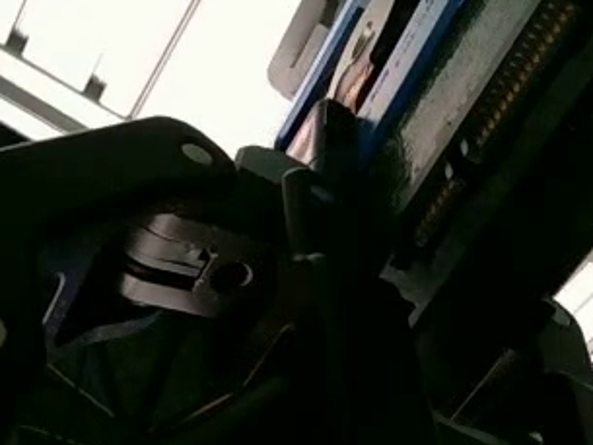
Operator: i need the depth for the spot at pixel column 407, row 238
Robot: 120mm
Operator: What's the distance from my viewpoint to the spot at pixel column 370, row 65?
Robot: 169mm
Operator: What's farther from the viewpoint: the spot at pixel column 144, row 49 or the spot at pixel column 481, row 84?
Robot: the spot at pixel column 144, row 49
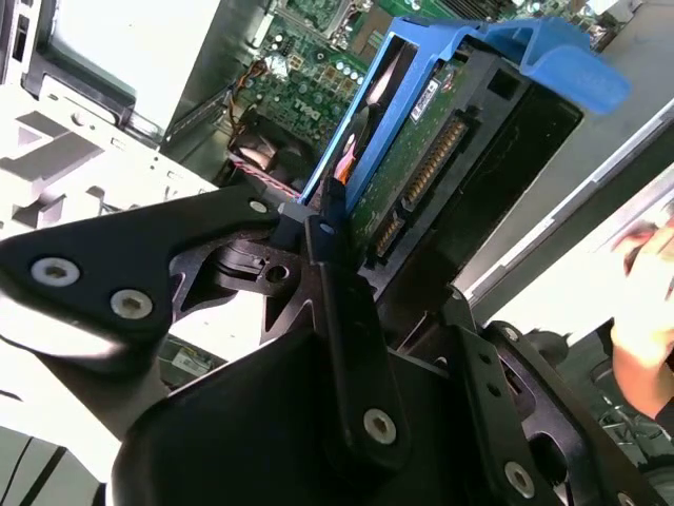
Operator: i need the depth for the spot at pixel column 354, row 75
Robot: 365mm
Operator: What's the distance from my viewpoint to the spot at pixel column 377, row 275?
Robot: 119mm
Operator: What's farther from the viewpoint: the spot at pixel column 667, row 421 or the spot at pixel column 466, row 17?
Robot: the spot at pixel column 667, row 421
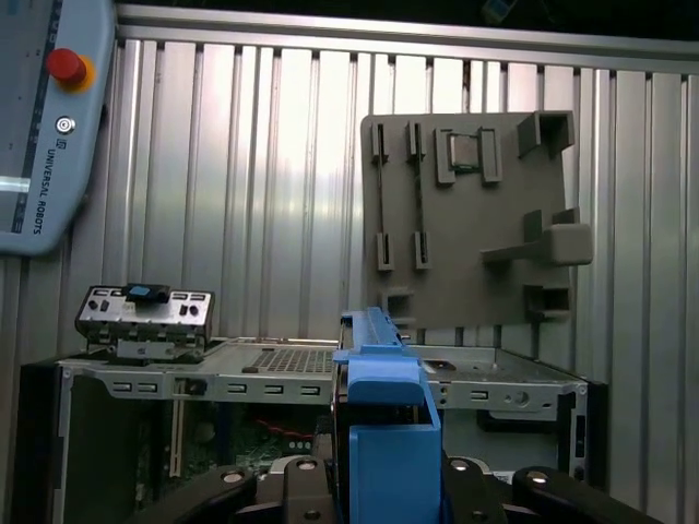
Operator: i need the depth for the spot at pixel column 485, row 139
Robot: 434mm
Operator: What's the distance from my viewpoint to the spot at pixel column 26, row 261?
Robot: 426mm
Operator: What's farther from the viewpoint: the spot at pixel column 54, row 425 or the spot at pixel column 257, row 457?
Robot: the spot at pixel column 257, row 457
